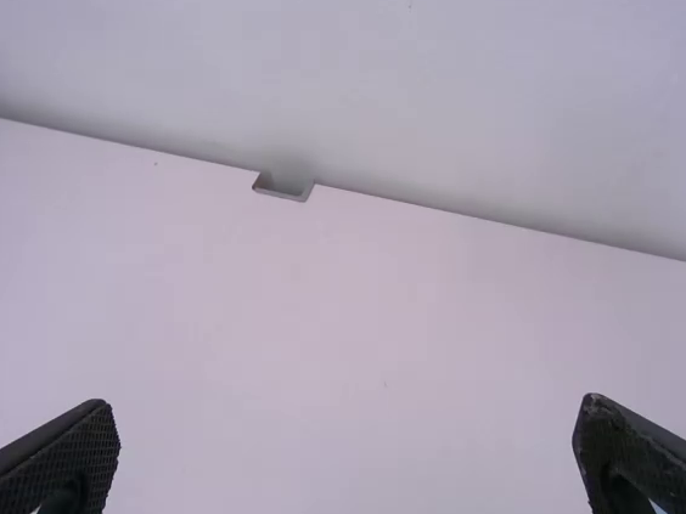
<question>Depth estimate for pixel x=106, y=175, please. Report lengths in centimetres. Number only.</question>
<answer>54.0</answer>
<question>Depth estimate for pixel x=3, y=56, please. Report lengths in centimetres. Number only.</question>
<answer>55.7</answer>
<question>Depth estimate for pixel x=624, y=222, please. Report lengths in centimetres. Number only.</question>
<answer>47.3</answer>
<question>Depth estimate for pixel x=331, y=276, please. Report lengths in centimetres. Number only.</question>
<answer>45.4</answer>
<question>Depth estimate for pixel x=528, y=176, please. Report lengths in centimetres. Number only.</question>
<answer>46.7</answer>
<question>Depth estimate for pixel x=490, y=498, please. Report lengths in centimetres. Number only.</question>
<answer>33.5</answer>
